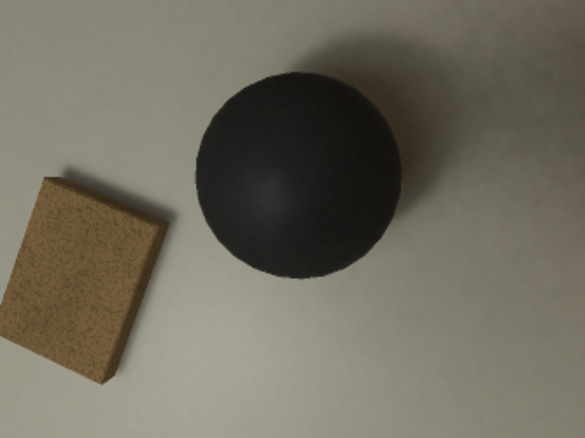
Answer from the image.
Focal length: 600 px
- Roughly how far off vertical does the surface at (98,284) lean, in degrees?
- 90°
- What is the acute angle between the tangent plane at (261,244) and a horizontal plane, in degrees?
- 39°
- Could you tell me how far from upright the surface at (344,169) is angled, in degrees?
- 56°
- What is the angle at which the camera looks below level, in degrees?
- 78°
